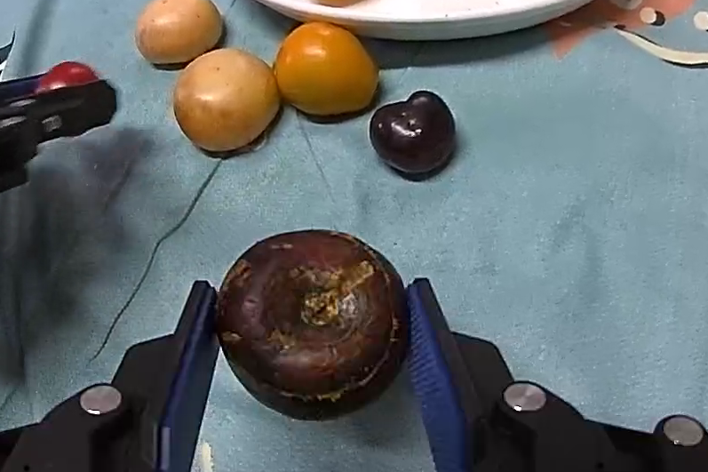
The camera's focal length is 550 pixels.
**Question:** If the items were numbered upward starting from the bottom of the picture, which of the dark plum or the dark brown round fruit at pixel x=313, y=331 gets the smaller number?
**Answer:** the dark brown round fruit

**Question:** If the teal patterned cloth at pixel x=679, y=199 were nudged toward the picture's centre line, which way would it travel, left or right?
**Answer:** left

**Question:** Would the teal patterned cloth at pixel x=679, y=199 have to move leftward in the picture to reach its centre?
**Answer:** yes

